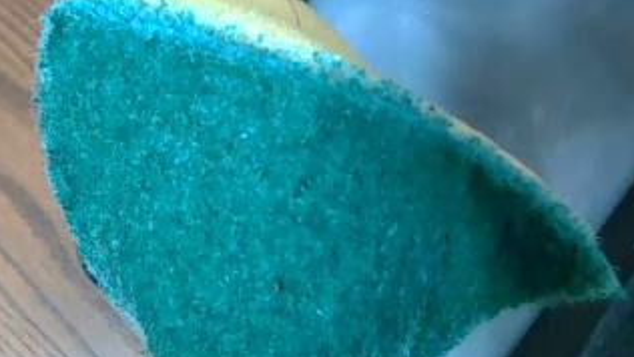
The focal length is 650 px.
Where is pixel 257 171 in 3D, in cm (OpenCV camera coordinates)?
(-0.6, -0.1, 6.3)

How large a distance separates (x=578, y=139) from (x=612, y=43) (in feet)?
0.158

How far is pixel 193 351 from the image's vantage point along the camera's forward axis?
6.7cm

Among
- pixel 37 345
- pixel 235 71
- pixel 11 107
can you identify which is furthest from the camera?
pixel 11 107

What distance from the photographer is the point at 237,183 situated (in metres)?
0.063

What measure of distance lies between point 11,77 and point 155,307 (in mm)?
309

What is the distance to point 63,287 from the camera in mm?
307

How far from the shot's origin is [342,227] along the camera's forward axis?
6.3 cm

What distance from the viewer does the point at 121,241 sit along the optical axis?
6.7cm

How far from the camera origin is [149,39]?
0.203 feet

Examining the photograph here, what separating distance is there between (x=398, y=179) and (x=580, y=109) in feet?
0.882

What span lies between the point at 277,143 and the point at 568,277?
33 mm

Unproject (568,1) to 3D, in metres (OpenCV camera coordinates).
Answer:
(0.116, -0.082, 0.316)

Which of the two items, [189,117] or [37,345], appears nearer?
[189,117]

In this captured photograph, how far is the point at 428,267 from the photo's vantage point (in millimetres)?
66

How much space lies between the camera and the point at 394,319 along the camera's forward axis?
0.066 metres

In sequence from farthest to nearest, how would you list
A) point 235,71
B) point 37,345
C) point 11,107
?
point 11,107
point 37,345
point 235,71

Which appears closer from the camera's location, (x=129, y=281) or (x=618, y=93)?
(x=129, y=281)

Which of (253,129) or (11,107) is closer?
(253,129)

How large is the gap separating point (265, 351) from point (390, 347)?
0.013m

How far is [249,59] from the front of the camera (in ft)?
0.199

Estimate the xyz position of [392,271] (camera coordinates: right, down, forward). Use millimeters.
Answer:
(7, 9, 65)

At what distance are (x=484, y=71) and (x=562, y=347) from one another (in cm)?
12.8
